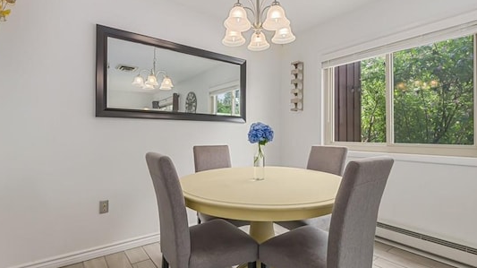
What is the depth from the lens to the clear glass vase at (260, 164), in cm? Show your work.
Edges: (260, 144), (258, 180)
Real size parallel to the image plane: about 25.4 cm
Size in the image = sqrt((260 - 258)^2 + (180 - 144)^2) = 36 px
Focal length: about 260 px
Depth = focal length * real size / size in the image = 260 * 25.4 / 36 = 183.4 cm
